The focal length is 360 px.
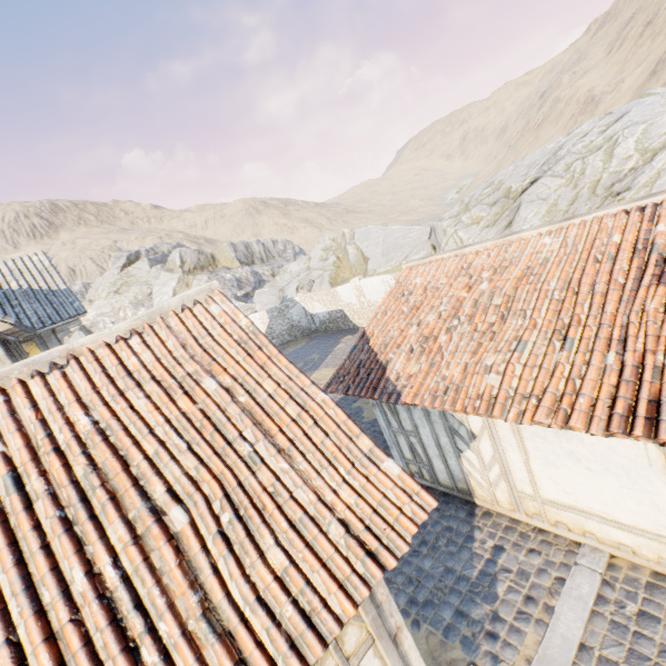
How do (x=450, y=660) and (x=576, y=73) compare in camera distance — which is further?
(x=576, y=73)

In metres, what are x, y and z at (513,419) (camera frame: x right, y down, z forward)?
(2.25, 1.08, 4.45)

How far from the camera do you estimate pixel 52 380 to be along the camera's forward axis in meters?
4.19

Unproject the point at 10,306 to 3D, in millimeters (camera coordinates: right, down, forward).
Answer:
(-10939, -909, 12095)

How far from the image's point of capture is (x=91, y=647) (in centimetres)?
275

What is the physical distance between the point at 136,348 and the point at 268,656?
362 centimetres

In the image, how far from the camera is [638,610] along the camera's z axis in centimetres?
471

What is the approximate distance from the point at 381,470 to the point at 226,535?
1703 millimetres

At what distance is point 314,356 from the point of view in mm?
21640

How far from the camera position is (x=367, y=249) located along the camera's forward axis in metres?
27.4

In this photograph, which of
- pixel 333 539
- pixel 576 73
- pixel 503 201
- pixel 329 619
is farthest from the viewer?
pixel 576 73

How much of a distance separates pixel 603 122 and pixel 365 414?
17282mm

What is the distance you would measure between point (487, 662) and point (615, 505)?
278 centimetres

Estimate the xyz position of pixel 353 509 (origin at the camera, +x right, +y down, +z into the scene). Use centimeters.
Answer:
(21, 184, 372)

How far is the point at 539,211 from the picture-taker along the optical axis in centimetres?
1407

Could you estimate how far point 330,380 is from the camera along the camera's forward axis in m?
7.84

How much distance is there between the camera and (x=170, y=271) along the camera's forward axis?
151ft

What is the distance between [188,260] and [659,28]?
80.0 m

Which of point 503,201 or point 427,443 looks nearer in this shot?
point 427,443

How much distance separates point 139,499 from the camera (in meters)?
3.44

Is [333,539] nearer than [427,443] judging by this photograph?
Yes

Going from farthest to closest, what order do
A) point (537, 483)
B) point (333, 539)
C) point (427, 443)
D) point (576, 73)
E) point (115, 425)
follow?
point (576, 73) > point (427, 443) > point (537, 483) > point (115, 425) > point (333, 539)

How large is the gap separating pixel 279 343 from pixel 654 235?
25.5 metres
